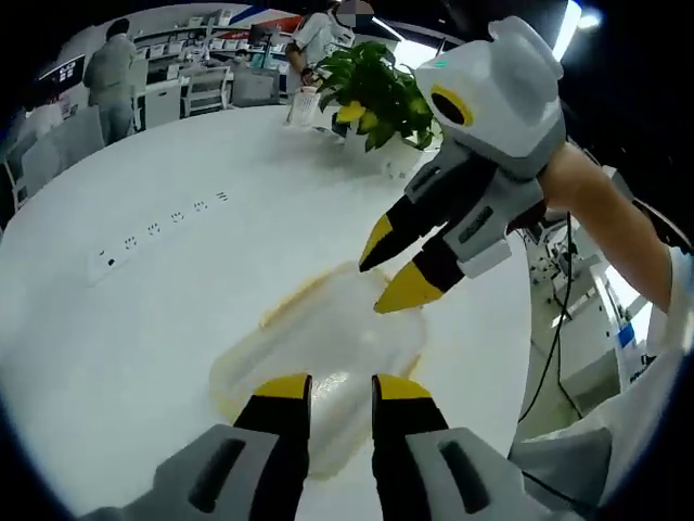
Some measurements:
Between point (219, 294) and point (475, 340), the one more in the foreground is point (219, 294).
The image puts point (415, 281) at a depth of 13.2 cm.
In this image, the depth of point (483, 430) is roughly 19.9 cm.
